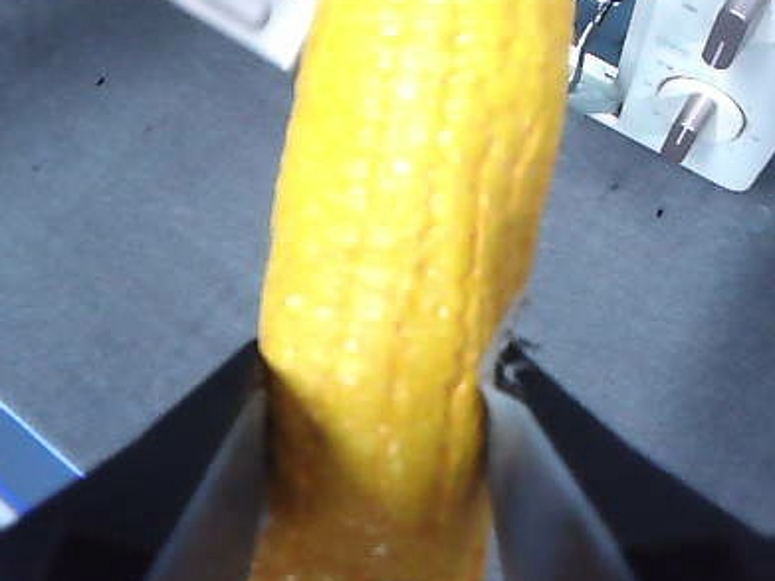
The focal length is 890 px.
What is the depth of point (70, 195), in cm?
46.3
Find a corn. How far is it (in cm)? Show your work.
Location: (433, 76)
Edge pixels: (279, 188), (536, 234)
Size in the image = sqrt((536 - 279)**2 + (234 - 188)**2) = 261 px
Real size ~ 3.4 cm
Distance from the camera = focal length * real size / size in the image = 890 * 3.4 / 261 = 11.6 cm
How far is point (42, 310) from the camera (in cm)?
43.8
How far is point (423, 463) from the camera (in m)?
0.112
